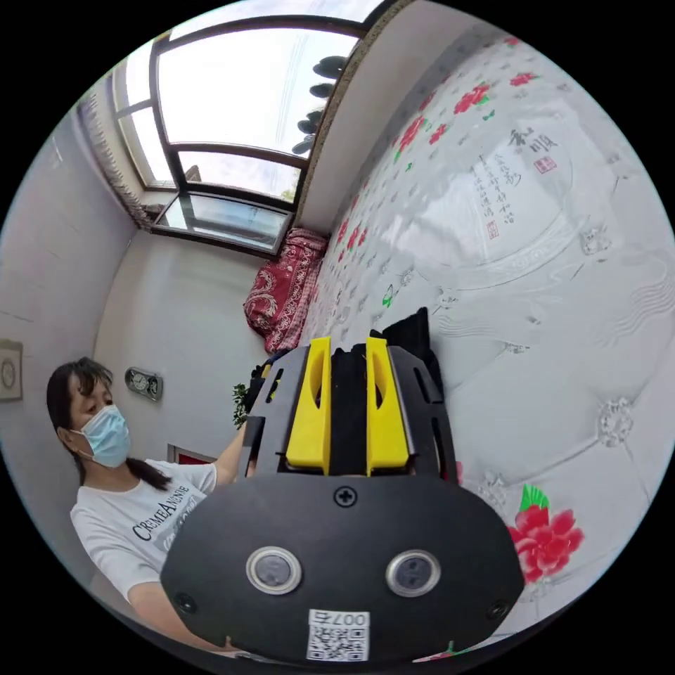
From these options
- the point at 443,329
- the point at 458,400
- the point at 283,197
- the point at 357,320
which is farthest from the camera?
the point at 283,197

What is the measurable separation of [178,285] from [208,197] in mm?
910

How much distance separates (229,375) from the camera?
1.713 m

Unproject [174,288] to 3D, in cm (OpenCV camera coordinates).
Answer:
(-162.9, -56.6, 157.8)

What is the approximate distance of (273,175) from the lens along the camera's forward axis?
1243 millimetres

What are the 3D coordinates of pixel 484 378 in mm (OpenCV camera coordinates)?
(126, 29, 138)

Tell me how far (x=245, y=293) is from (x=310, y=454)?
203.1 cm

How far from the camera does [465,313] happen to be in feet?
0.571

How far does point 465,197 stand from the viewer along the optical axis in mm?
189

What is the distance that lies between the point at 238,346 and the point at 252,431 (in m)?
1.906

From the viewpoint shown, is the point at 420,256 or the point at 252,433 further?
the point at 420,256

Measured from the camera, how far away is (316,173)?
0.966m

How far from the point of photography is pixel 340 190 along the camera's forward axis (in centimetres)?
111.9

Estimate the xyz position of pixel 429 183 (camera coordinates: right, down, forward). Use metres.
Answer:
(0.180, -0.305, 0.278)

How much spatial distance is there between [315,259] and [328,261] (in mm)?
346

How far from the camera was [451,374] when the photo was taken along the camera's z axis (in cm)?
17.4

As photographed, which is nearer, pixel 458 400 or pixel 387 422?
pixel 387 422

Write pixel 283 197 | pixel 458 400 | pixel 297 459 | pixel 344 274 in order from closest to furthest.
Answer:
1. pixel 297 459
2. pixel 458 400
3. pixel 344 274
4. pixel 283 197

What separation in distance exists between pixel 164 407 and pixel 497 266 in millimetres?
2368

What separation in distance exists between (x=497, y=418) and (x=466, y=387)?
4.2 cm

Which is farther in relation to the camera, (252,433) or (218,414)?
(218,414)

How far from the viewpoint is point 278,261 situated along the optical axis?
1.501 m

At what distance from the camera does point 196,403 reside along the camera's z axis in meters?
1.585
